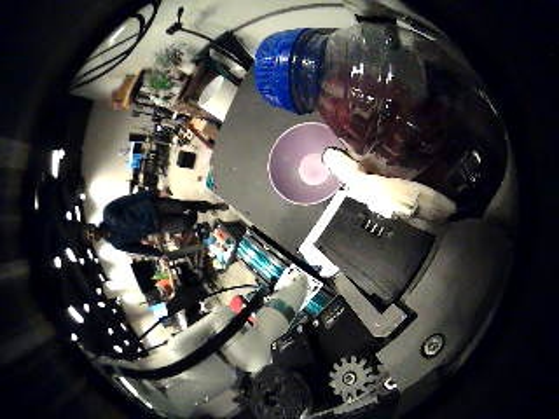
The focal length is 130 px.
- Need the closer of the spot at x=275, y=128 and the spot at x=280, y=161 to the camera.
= spot at x=280, y=161
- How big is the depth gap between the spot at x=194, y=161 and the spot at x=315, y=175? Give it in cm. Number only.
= 202
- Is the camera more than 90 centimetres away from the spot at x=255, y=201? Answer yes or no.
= No
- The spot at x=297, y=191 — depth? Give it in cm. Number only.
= 32
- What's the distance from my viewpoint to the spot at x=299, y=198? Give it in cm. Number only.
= 30
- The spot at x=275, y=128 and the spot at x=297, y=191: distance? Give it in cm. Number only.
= 22
